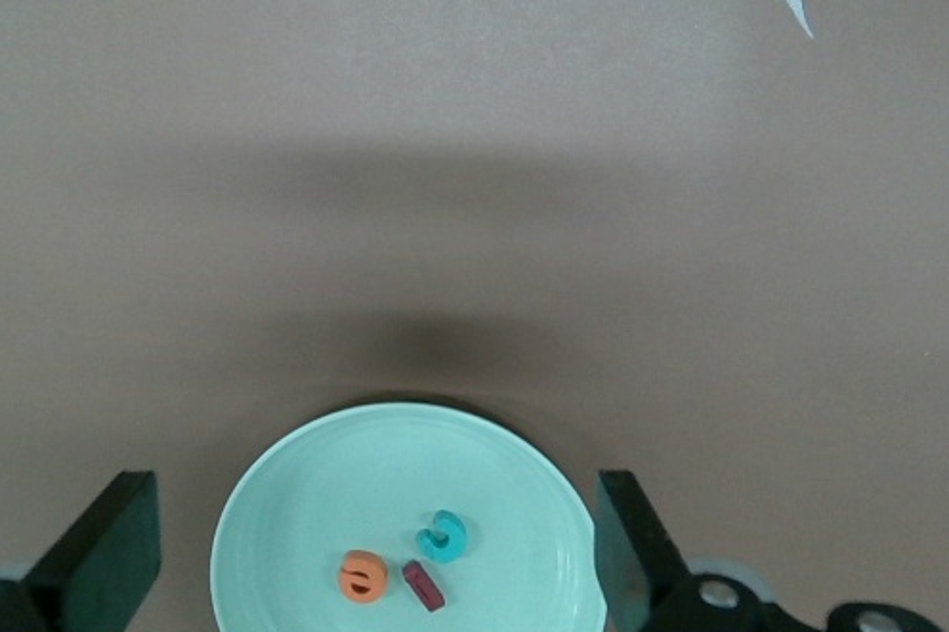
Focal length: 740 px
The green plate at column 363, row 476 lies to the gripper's left.
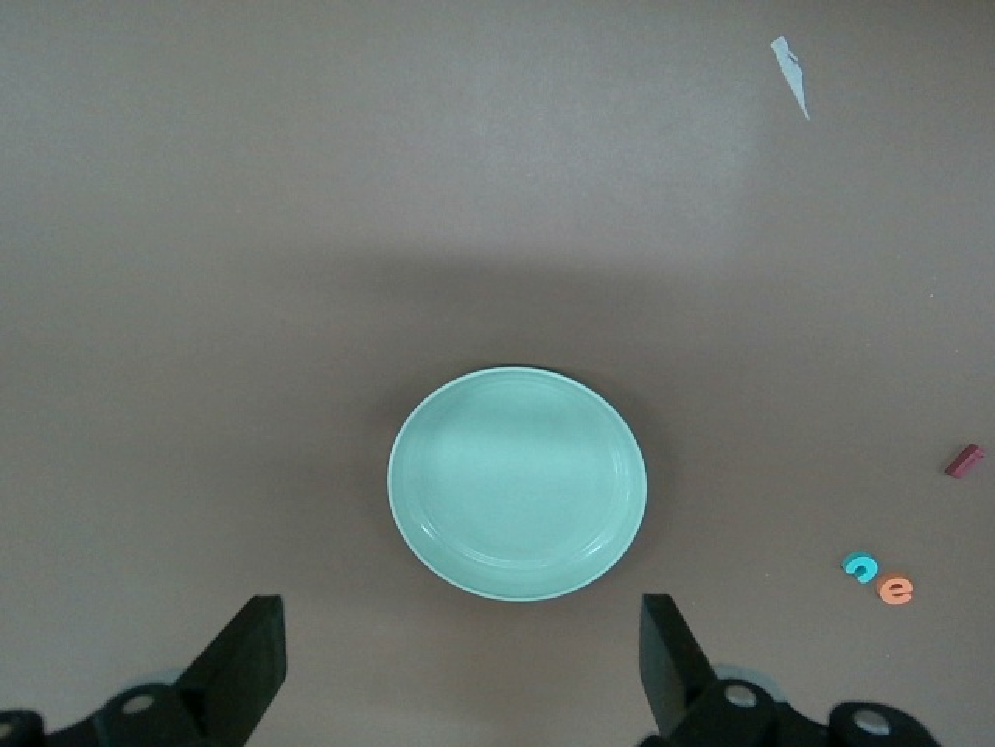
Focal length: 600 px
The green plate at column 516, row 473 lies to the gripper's right.
